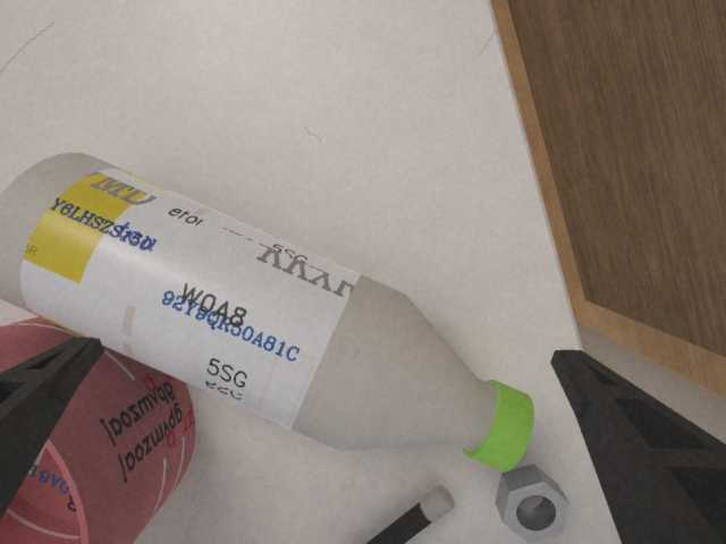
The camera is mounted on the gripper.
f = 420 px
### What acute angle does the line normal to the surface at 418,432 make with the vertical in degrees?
32

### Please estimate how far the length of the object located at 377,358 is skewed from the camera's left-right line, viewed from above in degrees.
24

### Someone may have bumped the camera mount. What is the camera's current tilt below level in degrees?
82

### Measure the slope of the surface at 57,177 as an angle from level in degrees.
49

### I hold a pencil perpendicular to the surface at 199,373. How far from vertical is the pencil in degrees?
31

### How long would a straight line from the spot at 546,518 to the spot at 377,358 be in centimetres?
12.4

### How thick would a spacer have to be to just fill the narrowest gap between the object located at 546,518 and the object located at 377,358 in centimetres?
2.8

